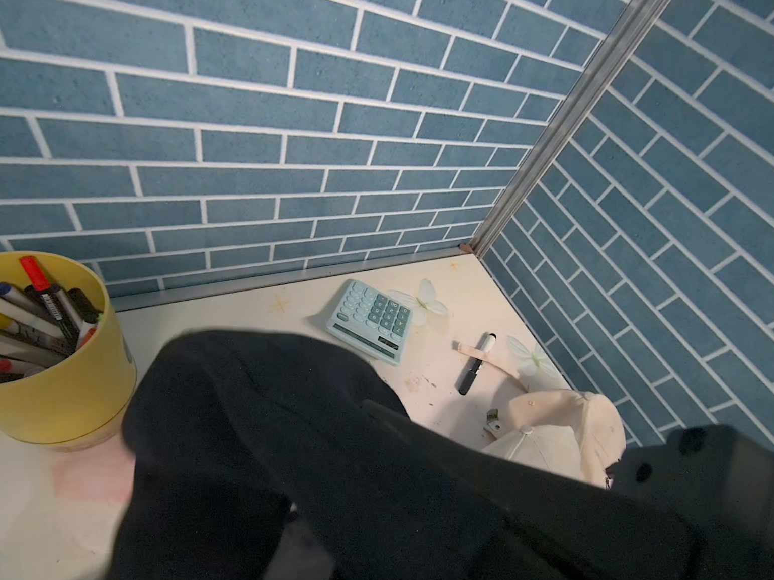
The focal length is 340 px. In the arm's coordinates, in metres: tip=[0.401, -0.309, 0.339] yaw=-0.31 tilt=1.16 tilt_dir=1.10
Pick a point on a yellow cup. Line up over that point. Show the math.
Yellow cup: pixel (60, 408)
Spot straight below the gripper: (268, 578)
Gap right in the picture ≈ -0.193 m
Gap up in the picture ≈ 0.099 m
Picture right, in the arm's axes = (cos(yaw), sin(yaw)) = (cos(-0.31), sin(-0.31)) = (0.952, -0.305)
Picture up, in the arm's axes = (-sin(yaw), cos(yaw)) = (0.305, 0.952)
Move = gap right × picture right + gap up × picture up = -0.193 × (0.952, -0.305) + 0.099 × (0.305, 0.952) = (-0.154, 0.153) m
Goal = tip + move = (0.401, -0.309) + (-0.154, 0.153) = (0.247, -0.156) m
Length of the move = √((-0.154)² + 0.153²) = 0.217 m
Lined up to begin with (within 0.02 m)? 0.217 ≥ 0.02, so no
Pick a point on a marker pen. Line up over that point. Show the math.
Marker pen: pixel (43, 289)
Spot straight below the gripper: (268, 578)
Gap right in the picture ≈ -0.237 m
Gap up in the picture ≈ 0.182 m
Picture right, in the arm's axes = (cos(yaw), sin(yaw)) = (cos(-0.31), sin(-0.31)) = (0.952, -0.305)
Picture up, in the arm's axes = (-sin(yaw), cos(yaw)) = (0.305, 0.952)
Move = gap right × picture right + gap up × picture up = -0.237 × (0.952, -0.305) + 0.182 × (0.305, 0.952) = (-0.170, 0.246) m
Goal = tip + move = (0.401, -0.309) + (-0.170, 0.246) = (0.231, -0.063) m
Length of the move = √((-0.170)² + 0.246²) = 0.299 m
Lined up to begin with (within 0.02 m)? 0.299 ≥ 0.02, so no
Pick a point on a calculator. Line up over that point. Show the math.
Calculator: pixel (368, 322)
Spot straight below the gripper: (268, 578)
Gap right in the picture ≈ 0.088 m
Gap up in the picture ≈ 0.304 m
Picture right, in the arm's axes = (cos(yaw), sin(yaw)) = (cos(-0.31), sin(-0.31)) = (0.952, -0.305)
Picture up, in the arm's axes = (-sin(yaw), cos(yaw)) = (0.305, 0.952)
Move = gap right × picture right + gap up × picture up = 0.088 × (0.952, -0.305) + 0.304 × (0.305, 0.952) = (0.176, 0.263) m
Goal = tip + move = (0.401, -0.309) + (0.176, 0.263) = (0.577, -0.046) m
Length of the move = √(0.176² + 0.263²) = 0.316 m
Lined up to begin with (within 0.02 m)? 0.316 ≥ 0.02, so no
